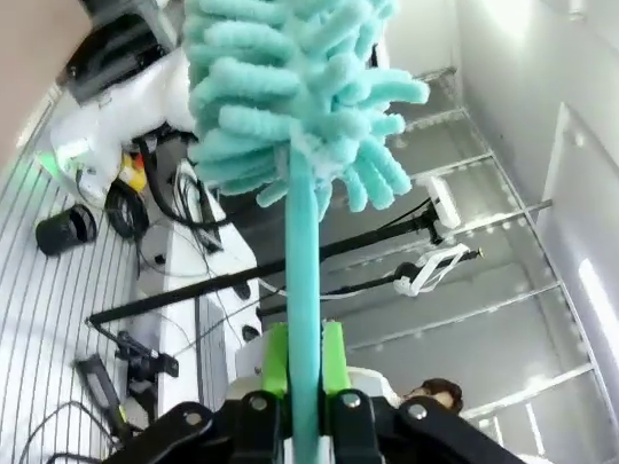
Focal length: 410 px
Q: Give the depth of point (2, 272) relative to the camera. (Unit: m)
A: I'd say 0.568 m.
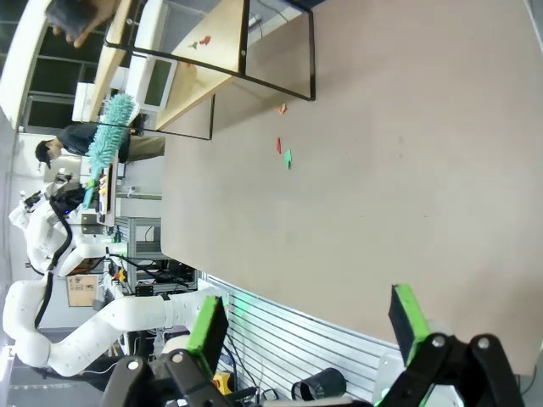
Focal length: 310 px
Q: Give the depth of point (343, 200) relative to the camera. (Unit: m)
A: I'd say 0.462 m.
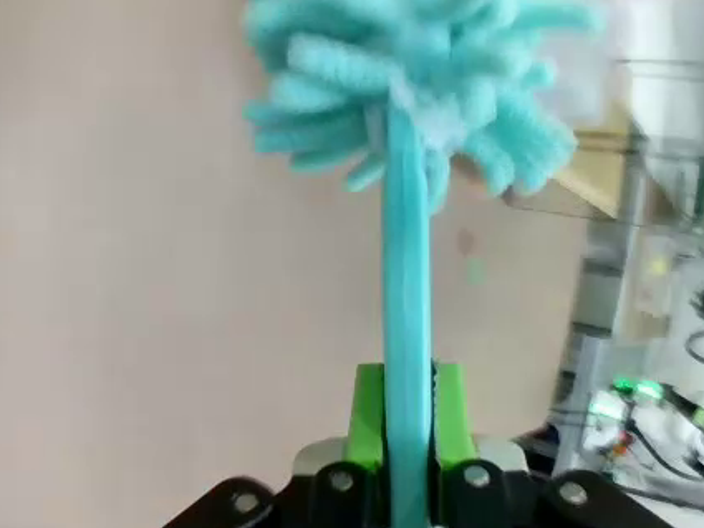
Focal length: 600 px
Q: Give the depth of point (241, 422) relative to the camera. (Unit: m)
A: I'd say 0.506 m.
